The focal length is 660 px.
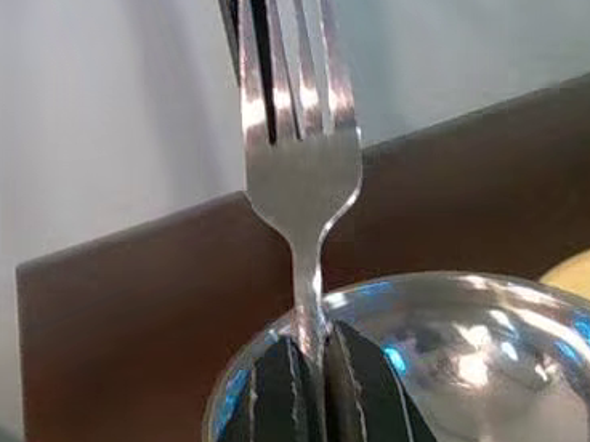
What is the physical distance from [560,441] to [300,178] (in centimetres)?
17.1

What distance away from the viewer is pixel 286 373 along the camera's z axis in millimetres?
88

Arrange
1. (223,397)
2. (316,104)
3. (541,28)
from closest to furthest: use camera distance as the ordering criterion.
(316,104), (223,397), (541,28)

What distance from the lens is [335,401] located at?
0.086 metres

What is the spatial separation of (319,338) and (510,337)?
0.192 meters

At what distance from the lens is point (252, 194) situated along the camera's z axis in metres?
0.122

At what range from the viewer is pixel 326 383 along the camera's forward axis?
0.092m

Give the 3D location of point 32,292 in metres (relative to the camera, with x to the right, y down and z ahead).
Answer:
(-0.222, 0.060, 0.536)

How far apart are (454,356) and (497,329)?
0.070 feet

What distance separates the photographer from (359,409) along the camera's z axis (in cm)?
8.0

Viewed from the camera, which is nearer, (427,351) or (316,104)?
(316,104)

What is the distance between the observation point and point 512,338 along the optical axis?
270mm

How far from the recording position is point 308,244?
0.382 ft

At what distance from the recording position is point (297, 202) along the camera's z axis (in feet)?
0.397

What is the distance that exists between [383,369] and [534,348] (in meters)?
0.197

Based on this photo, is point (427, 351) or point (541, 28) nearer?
point (427, 351)

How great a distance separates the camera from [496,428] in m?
0.250

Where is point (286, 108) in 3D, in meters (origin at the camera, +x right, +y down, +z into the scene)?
(-0.002, -0.022, 0.130)

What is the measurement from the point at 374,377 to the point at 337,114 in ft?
0.194

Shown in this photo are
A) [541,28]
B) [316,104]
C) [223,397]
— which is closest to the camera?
[316,104]

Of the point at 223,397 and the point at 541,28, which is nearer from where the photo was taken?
the point at 223,397

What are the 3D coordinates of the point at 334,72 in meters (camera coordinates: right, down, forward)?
(0.008, -0.029, 0.132)
